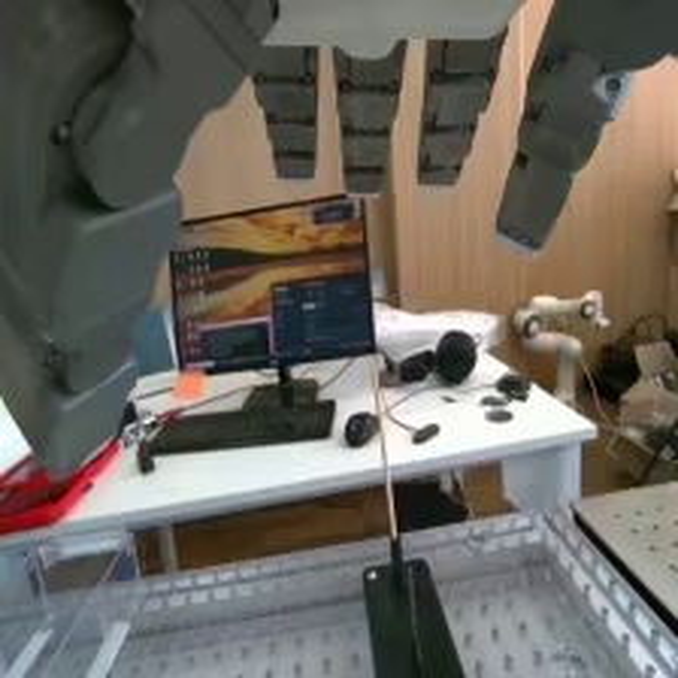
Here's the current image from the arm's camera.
Whats the length of the monitor
No need to be exact. Spell it out.
Five hundred thirty millimetres
